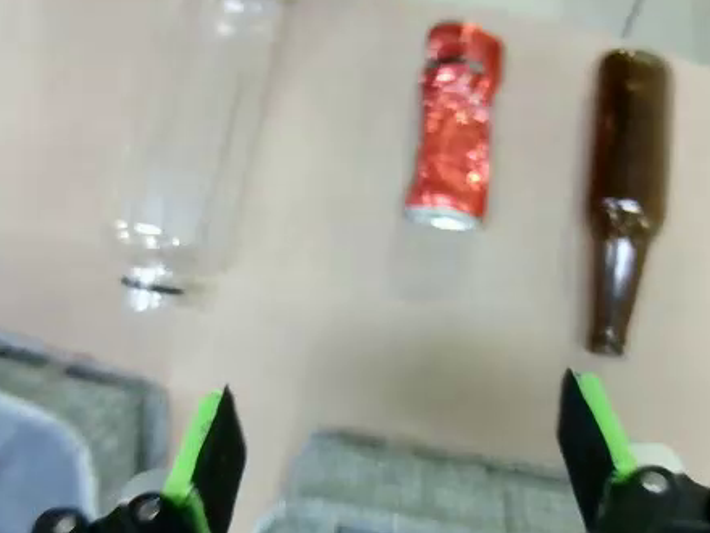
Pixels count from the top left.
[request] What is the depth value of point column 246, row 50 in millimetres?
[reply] The camera depth at point column 246, row 50 is 403mm.
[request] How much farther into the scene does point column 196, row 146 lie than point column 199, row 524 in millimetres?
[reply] The offset in depth of point column 196, row 146 relative to point column 199, row 524 is 302mm.
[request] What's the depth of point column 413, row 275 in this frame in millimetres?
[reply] From where the picture was taken, point column 413, row 275 is about 380mm away.
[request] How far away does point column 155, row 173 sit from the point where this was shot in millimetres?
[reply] Measured from the camera, point column 155, row 173 is 405mm away.
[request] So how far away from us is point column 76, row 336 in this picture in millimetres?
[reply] The distance between the lens and point column 76, row 336 is 406mm.
